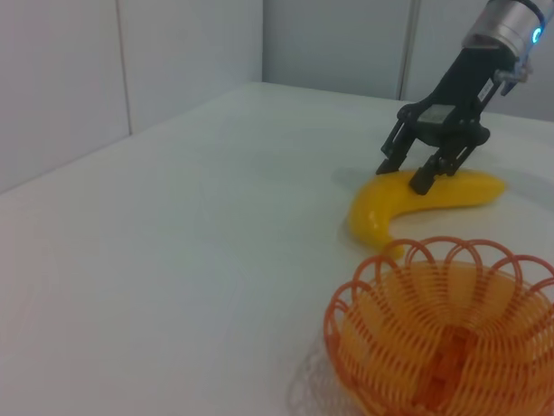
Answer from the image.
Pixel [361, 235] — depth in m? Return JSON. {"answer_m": 0.433}
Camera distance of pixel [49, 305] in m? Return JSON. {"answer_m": 0.362}
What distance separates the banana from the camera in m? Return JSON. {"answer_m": 0.480}
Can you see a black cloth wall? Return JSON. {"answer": false}
